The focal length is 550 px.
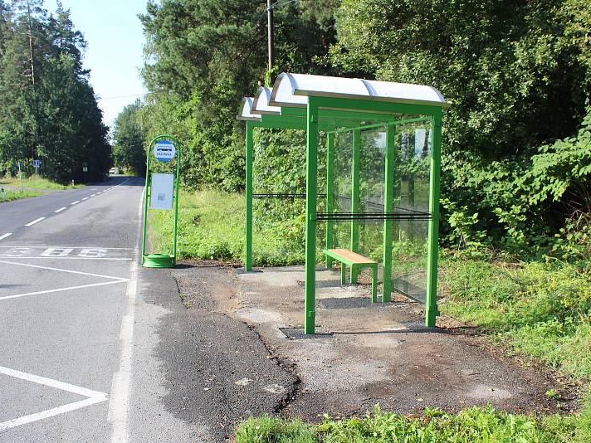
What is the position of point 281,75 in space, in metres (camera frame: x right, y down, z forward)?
(-0.15, -1.57, 5.94)

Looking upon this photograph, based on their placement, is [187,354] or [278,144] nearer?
[187,354]

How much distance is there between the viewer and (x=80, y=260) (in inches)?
437

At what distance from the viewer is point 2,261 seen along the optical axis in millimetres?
10661

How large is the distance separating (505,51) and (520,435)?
9.08 m

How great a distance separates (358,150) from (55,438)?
236 inches

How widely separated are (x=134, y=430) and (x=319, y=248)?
707cm

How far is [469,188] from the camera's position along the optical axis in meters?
11.0

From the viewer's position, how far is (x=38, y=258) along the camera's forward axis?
11143mm

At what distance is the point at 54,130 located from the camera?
66.3 m

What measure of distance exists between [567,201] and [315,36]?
15320 mm

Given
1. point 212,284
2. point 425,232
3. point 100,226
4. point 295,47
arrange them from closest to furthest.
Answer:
1. point 425,232
2. point 212,284
3. point 100,226
4. point 295,47

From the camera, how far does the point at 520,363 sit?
200 inches

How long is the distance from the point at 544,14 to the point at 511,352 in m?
8.30

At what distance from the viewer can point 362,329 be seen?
20.5 feet

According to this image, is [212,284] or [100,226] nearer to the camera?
[212,284]

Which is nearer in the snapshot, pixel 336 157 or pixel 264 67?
pixel 336 157

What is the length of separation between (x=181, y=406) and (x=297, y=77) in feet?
11.3

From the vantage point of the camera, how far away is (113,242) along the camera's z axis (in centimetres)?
1384

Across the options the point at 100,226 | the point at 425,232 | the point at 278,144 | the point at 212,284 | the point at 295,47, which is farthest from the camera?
the point at 295,47

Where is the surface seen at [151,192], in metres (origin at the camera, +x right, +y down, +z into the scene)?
(-2.67, -0.53, 10.28)

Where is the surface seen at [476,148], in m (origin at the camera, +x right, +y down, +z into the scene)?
(3.73, -1.50, 11.30)

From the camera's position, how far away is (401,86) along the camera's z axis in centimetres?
613
